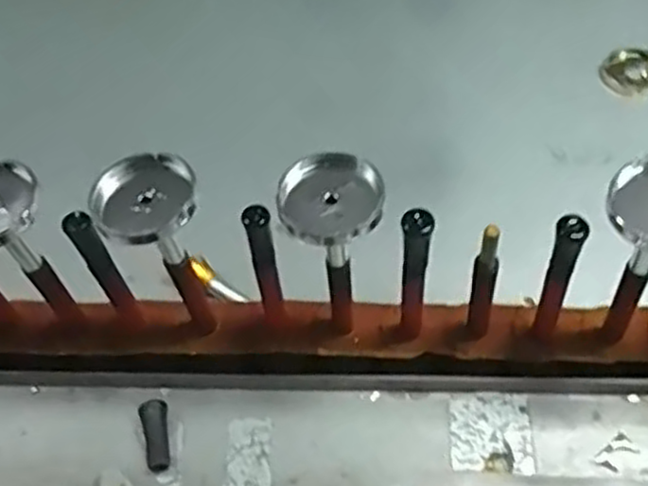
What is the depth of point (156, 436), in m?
0.555
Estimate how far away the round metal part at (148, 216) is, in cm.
49.5
